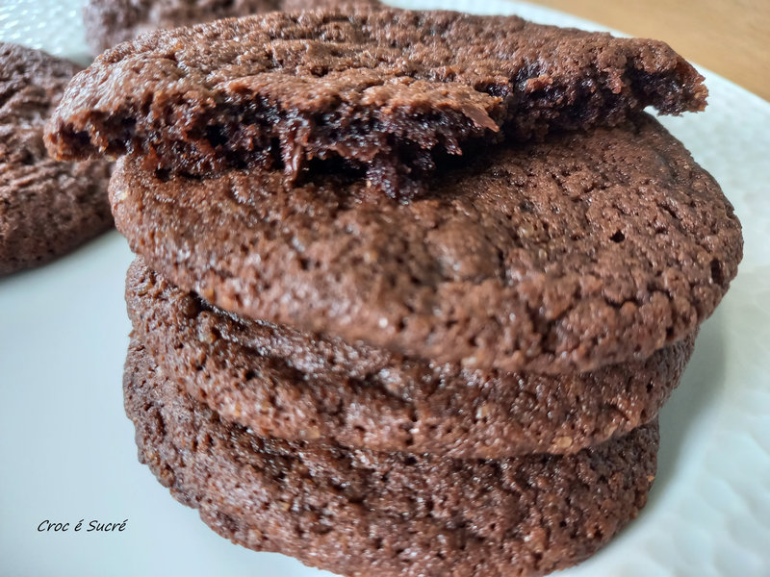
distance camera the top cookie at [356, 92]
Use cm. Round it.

around 10 cm

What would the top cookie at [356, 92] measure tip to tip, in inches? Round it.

around 3 in

